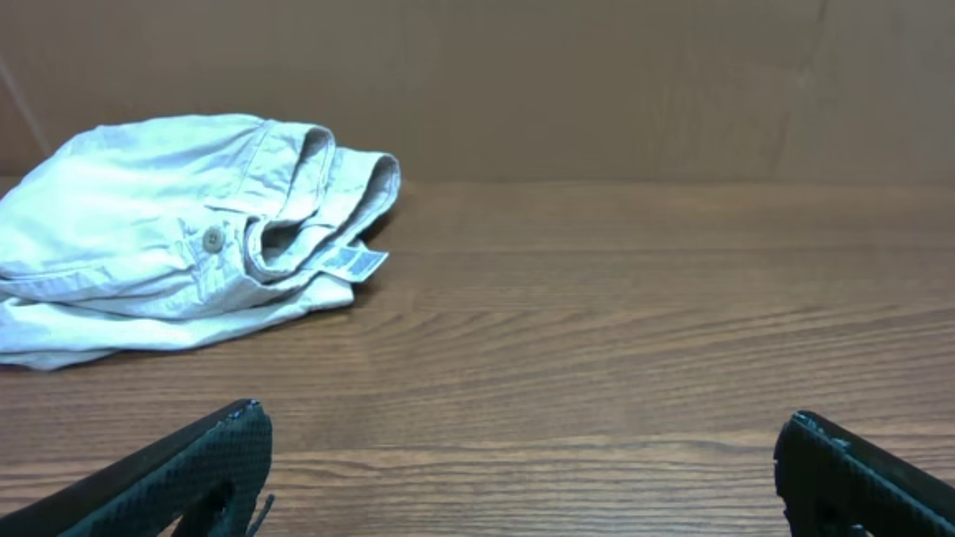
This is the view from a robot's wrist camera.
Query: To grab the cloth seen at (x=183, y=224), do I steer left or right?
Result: Left
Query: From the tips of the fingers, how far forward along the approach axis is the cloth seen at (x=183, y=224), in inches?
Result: 10.6 inches
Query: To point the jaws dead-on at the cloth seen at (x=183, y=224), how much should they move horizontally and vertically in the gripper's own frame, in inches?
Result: Left 9.5 inches and down 3.2 inches
